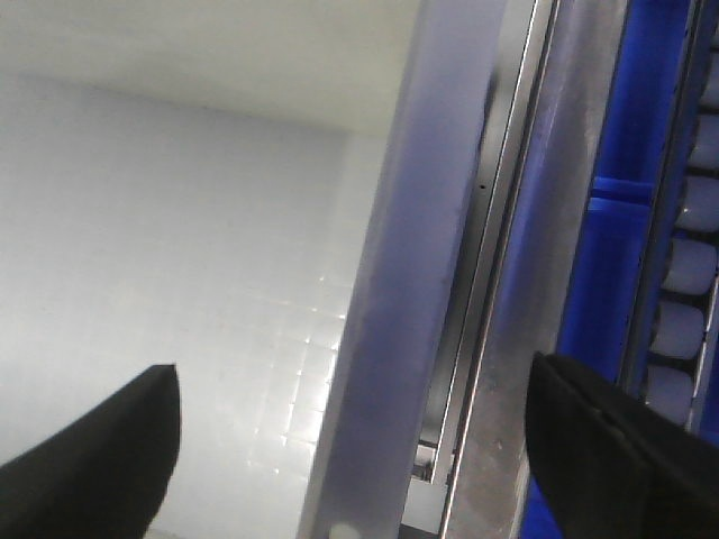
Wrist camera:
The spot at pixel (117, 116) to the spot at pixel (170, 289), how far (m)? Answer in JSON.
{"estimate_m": 0.118}
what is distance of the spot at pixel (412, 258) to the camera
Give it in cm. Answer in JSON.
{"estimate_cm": 10.8}
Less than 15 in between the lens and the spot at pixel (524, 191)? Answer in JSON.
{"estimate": true}
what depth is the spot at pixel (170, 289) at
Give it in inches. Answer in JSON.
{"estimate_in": 13.4}
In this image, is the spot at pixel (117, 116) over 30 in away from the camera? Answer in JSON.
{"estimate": false}
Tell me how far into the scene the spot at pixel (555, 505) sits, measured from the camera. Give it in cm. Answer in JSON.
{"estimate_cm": 11.5}
